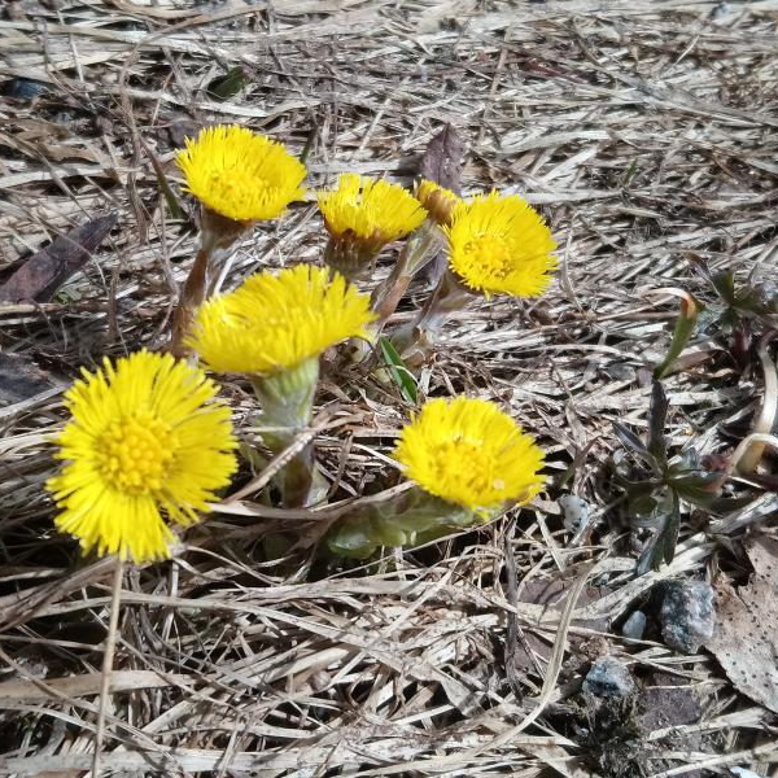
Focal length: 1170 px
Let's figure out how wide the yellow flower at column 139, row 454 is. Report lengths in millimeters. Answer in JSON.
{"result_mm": 28}
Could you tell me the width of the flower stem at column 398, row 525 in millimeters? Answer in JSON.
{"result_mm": 7}
